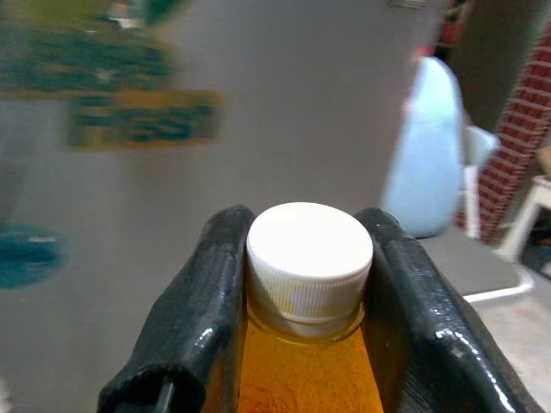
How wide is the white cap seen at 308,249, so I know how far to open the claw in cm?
2.5 cm

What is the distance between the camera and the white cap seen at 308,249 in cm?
7.2 cm

